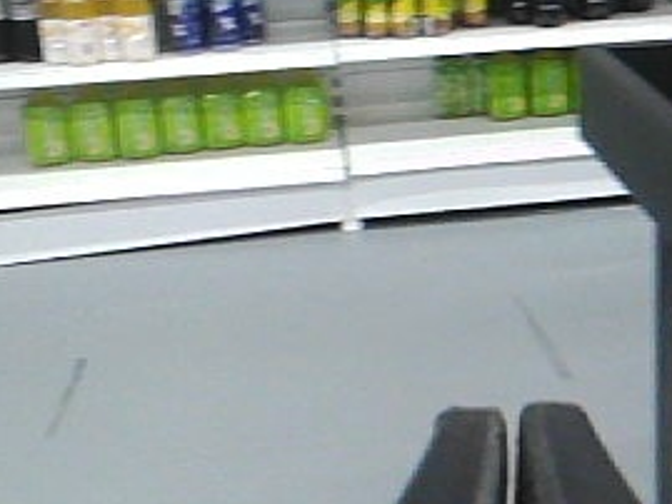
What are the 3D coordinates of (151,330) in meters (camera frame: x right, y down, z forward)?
(-0.350, 0.151, 2.468)

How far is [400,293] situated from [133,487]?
0.78 m

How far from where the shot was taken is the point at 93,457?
203.8 cm

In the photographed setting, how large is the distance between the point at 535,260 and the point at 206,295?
2.262 feet

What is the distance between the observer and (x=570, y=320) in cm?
233.4

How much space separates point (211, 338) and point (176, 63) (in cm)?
69.9

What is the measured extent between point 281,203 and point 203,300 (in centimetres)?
36.7

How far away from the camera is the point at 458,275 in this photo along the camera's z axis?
258.3 centimetres

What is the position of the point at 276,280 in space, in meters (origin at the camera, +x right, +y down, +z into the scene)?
(-0.123, 0.061, 2.635)

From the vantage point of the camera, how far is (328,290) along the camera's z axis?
2.56 meters

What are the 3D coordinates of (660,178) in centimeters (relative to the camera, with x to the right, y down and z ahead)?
(27.3, -6.1, 101.9)

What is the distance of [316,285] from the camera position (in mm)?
2590

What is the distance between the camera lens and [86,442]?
208.2cm

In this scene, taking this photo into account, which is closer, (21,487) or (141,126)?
(21,487)

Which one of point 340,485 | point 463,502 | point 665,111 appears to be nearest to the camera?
point 463,502

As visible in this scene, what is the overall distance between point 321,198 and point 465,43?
486mm

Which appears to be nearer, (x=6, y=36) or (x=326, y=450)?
(x=326, y=450)

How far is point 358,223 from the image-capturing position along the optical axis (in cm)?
287.3

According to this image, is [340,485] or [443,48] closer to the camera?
[340,485]

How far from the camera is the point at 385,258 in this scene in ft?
8.86

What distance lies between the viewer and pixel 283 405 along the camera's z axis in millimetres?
2132

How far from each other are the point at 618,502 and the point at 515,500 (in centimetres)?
1.1

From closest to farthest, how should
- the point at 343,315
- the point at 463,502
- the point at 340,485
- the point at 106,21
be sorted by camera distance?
the point at 463,502 → the point at 340,485 → the point at 343,315 → the point at 106,21
